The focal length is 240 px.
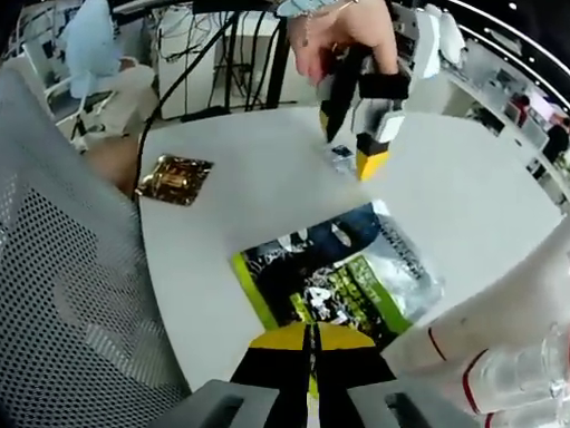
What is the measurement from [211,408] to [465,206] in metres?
0.37

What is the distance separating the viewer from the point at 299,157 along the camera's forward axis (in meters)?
0.26

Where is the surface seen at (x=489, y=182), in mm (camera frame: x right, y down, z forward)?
(412, -71, 345)

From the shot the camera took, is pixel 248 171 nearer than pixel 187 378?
No

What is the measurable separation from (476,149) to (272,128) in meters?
0.53

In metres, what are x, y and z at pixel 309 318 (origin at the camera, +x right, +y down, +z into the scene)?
(0.016, 0.072, 0.151)

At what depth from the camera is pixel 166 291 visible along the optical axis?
0.15m

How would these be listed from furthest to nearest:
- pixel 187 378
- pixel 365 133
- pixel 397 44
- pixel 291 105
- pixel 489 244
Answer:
pixel 291 105
pixel 489 244
pixel 365 133
pixel 397 44
pixel 187 378

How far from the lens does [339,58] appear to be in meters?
0.18

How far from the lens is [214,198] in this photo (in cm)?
20.7

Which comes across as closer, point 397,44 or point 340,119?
point 397,44

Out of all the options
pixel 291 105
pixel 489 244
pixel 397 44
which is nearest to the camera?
pixel 397 44

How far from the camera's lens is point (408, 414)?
0.137 ft

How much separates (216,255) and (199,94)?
5.385 ft

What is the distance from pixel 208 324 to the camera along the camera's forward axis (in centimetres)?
14.0

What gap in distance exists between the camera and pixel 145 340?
123 mm

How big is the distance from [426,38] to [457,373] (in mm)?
220

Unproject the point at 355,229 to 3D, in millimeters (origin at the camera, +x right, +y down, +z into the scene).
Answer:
(63, 13, 204)

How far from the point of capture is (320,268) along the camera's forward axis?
0.18 meters

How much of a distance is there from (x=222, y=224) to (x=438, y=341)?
18.4 cm

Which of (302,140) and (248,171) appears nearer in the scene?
(248,171)

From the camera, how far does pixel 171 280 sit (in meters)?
0.15

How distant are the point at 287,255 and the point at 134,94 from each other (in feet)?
5.26
